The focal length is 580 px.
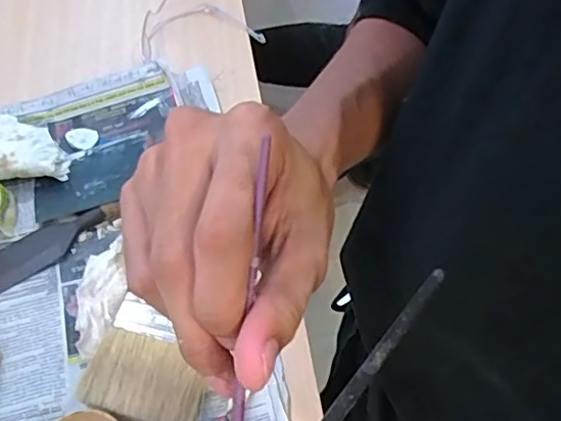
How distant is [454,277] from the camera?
30.8 cm

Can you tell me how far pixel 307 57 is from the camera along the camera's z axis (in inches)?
67.74

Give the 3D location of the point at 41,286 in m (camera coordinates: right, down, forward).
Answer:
(-0.250, 0.079, 0.605)

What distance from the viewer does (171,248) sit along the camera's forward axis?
0.608 feet

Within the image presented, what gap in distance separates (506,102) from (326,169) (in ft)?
0.275

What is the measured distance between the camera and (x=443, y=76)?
0.984ft

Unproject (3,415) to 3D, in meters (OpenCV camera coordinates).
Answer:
(-0.255, 0.189, 0.531)

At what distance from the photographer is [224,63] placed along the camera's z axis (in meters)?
0.766

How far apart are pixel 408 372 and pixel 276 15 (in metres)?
2.099

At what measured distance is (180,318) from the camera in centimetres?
18.7

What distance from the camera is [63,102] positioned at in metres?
0.743

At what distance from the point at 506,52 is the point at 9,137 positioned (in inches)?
23.65

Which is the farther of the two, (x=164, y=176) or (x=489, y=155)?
(x=489, y=155)

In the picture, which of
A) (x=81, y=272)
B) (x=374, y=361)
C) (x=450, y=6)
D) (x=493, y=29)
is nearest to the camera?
(x=374, y=361)

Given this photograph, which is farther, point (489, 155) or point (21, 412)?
point (21, 412)

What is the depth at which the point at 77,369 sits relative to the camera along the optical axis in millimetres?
558

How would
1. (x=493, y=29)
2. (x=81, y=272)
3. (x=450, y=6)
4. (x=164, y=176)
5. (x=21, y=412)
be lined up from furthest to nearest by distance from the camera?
(x=81, y=272), (x=21, y=412), (x=450, y=6), (x=493, y=29), (x=164, y=176)

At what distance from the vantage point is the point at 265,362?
167 mm

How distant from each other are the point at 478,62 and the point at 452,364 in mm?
161

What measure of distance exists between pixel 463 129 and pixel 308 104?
0.084 meters

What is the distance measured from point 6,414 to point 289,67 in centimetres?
135.0

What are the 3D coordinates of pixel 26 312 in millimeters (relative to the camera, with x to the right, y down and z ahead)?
(-259, 104, 590)

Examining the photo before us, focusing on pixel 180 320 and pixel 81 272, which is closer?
pixel 180 320
